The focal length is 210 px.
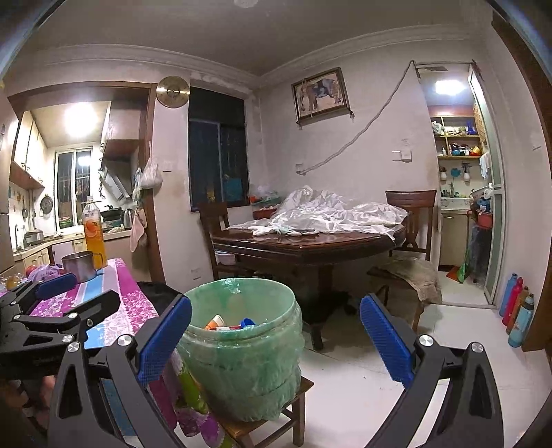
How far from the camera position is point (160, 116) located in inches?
57.52

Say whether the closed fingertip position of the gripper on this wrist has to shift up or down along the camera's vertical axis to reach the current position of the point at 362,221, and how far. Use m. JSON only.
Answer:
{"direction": "up", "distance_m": 0.111}

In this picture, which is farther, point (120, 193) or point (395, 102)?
point (120, 193)

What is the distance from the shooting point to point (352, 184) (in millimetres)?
1783

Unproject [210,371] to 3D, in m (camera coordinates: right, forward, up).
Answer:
(-0.108, 0.288, -0.227)

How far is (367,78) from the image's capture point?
1.426 metres

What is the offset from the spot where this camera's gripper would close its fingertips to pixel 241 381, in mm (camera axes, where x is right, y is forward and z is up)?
(-57, 159, -207)

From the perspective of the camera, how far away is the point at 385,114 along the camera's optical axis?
143.7cm

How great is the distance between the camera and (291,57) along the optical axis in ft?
5.639

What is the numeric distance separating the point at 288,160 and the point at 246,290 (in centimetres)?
199.0

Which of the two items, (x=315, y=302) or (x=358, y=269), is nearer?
(x=315, y=302)

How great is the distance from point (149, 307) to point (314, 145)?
2.036 m

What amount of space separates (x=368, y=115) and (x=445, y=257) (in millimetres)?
1914

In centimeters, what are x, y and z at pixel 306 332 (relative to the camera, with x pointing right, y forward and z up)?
(21.6, 134.2, -67.3)

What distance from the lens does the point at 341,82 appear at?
157.7 cm

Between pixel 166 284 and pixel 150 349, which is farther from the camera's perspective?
pixel 166 284

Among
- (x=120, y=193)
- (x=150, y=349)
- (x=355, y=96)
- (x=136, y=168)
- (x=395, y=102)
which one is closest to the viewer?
(x=150, y=349)

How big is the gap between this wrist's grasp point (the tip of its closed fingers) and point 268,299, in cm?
36.8

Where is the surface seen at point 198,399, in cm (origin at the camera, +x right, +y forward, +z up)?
(-14.5, 29.1, -31.0)

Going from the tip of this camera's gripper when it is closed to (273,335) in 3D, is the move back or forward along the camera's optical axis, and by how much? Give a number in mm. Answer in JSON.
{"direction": "forward", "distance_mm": 168}

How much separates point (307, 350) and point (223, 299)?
36.53 inches

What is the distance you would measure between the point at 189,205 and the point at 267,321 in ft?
5.260

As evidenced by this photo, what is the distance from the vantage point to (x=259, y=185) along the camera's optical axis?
2.478m

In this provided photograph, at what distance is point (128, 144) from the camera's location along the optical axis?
1.606m

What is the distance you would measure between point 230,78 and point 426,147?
2214 millimetres

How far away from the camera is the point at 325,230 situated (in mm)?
963

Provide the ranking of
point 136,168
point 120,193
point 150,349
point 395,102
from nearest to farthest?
point 150,349
point 395,102
point 136,168
point 120,193
